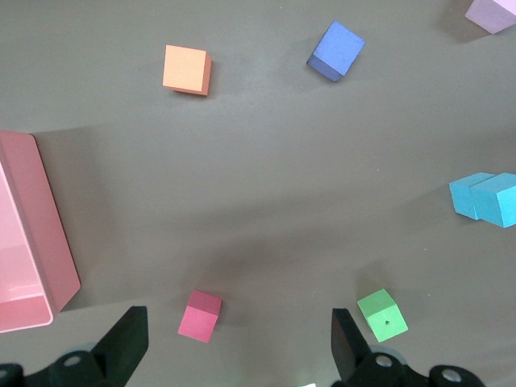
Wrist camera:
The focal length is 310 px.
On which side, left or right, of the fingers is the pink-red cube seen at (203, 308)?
Left
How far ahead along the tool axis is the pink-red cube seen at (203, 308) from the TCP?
Approximately 15.1 inches
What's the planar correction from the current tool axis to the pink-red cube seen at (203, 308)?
3.7 inches to the left, then 6.8 inches down
